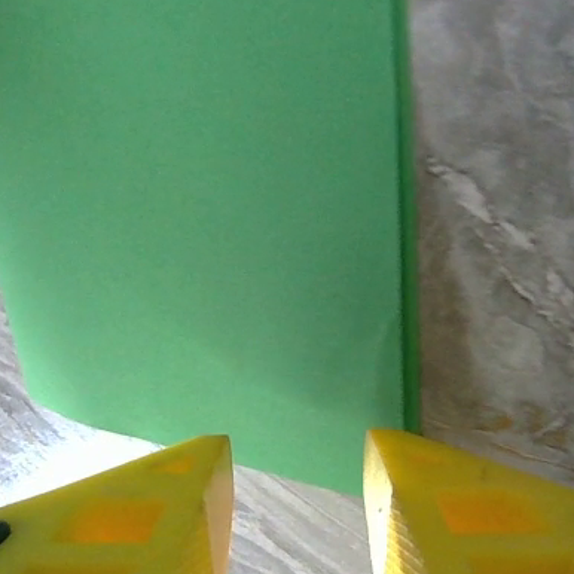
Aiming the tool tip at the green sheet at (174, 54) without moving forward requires 2.0 centimeters left and 5.9 centimeters up.
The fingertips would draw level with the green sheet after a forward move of 2.8 centimeters.
